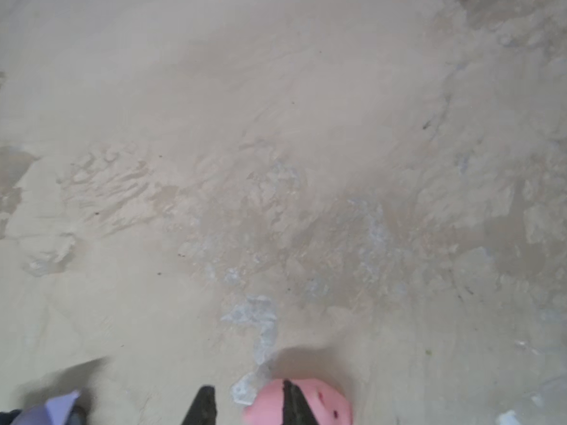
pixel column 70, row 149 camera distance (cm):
22.5
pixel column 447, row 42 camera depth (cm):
19.6
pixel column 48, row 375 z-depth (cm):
19.0
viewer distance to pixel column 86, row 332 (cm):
19.3
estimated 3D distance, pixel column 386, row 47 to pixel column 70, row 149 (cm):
22.3
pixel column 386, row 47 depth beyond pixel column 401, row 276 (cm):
2.9
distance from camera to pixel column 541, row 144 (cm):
17.7
